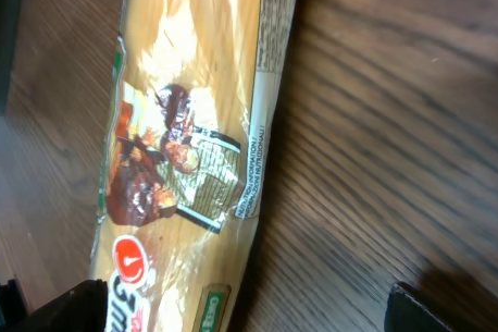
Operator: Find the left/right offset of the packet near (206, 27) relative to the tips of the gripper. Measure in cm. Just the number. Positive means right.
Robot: -1.2
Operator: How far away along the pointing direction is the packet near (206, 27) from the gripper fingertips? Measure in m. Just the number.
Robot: 0.047
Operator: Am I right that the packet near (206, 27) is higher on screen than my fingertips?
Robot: yes
